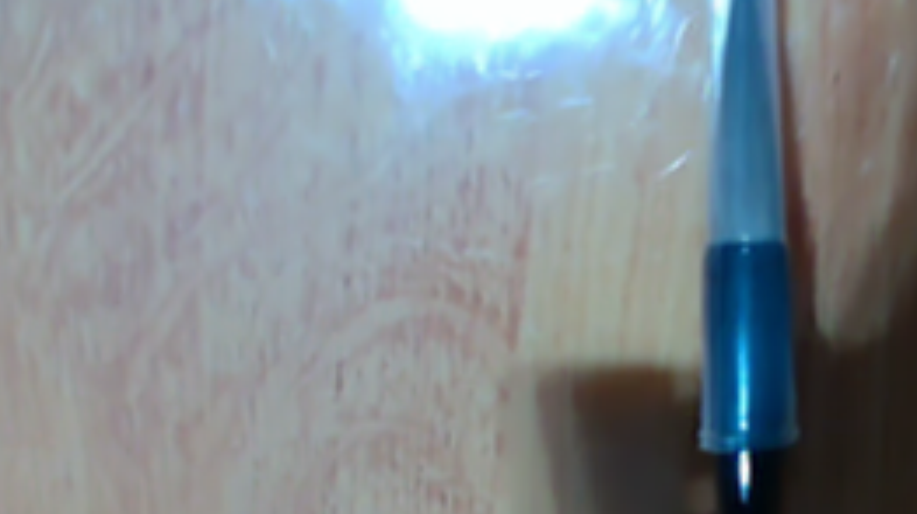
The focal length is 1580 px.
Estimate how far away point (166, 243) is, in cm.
22.3
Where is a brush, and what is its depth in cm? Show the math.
Position in the image: (747, 347)
Opposite edges: (701, 349), (792, 349)
Size in pixels = 792 - 701 = 91 px
Real size ≈ 1.1 cm
Depth = focal length * real size / size in pixels = 1580 * 1.1 / 91 = 19.1 cm
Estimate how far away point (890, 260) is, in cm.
21.2
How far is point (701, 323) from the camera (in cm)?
21.8
